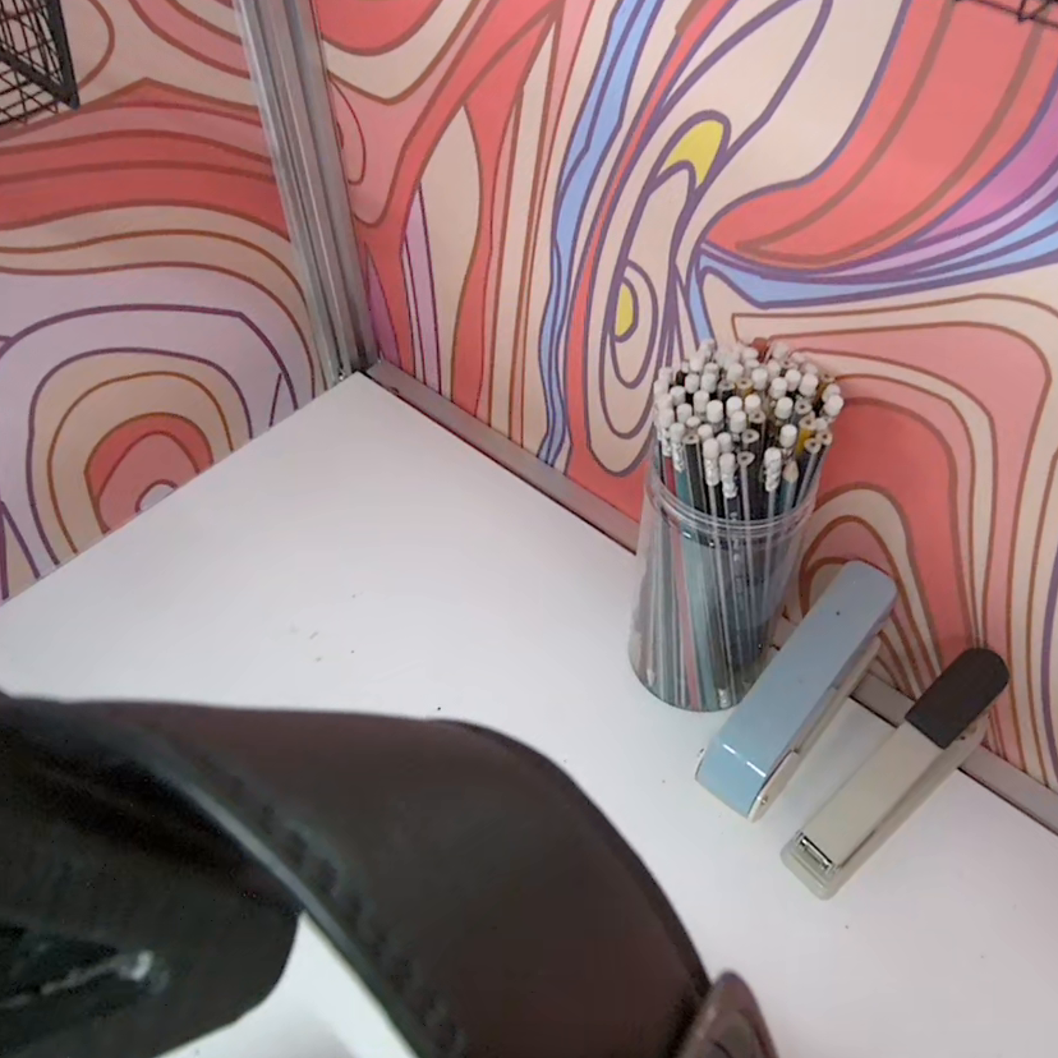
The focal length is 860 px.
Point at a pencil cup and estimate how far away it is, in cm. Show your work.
Position in the image: (714, 560)
Edges: (639, 585), (783, 599)
Size in the image = sqrt((783 - 639)^2 + (599 - 585)^2) = 145 px
Real size ≈ 7.8 cm
Distance from the camera = focal length * real size / size in the image = 860 * 7.8 / 145 = 46.3 cm
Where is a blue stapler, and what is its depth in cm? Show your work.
Position in the image: (824, 656)
Edges: (721, 799), (883, 574)
Size in the image = sqrt((883 - 721)^2 + (799 - 574)^2) = 277 px
Real size ≈ 15.3 cm
Distance from the camera = focal length * real size / size in the image = 860 * 15.3 / 277 = 47.5 cm
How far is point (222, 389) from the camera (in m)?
0.659
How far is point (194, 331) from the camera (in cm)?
62.0
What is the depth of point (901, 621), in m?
0.515
